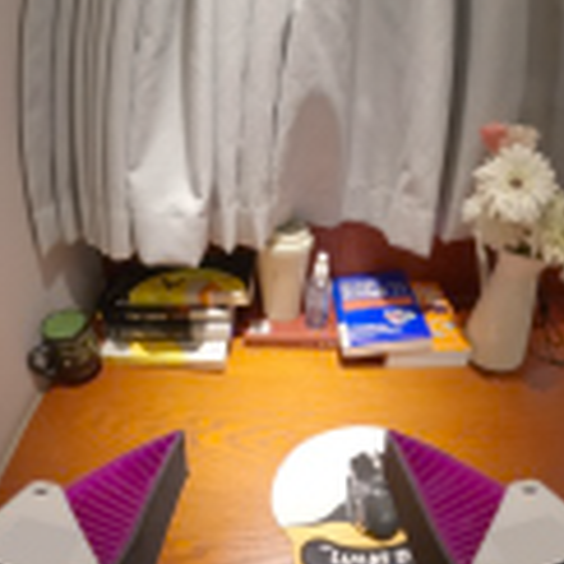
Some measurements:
[request] Depth-wise, the surface at (436, 80) or the surface at (455, 270): which comes first? Answer in a sentence.
[reply] The surface at (436, 80) is closer to the camera.
[request] What is the distance between the camera and the surface at (459, 80) (inches)? No need to be exact. Answer in a sentence.
[reply] I'd estimate 21 inches.
[request] From the camera's point of view, which is nearer: the surface at (441, 131) or the surface at (307, 372)? Tell me briefly.
[reply] The surface at (441, 131), by the look of it.
[request] what depth is the surface at (423, 247) at
(in inches) No need to be exact. Answer in a sentence.
[reply] It's roughly 23 inches from the lens.
[request] distance from camera to the surface at (145, 228) (inches)? No need to be exact. Tell me briefly.
[reply] 20 inches.
[request] What distance is there between the surface at (423, 247) and the surface at (307, 372) (inches)? No need to be exact. Tell me briefly.
[reply] Around 11 inches, point to point.
